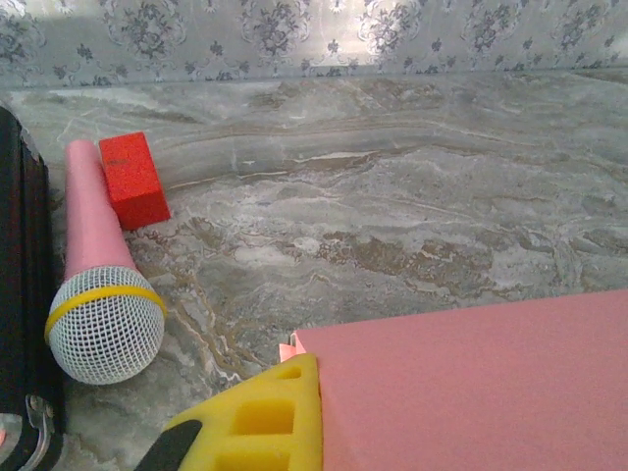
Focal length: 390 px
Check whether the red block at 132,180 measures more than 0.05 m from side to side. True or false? False.
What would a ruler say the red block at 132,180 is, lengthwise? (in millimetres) 66 mm.
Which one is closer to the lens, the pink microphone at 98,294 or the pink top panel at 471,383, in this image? The pink top panel.
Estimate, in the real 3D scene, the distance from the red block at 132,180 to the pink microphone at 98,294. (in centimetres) 9.4 cm.
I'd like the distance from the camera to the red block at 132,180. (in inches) 9.5 in.
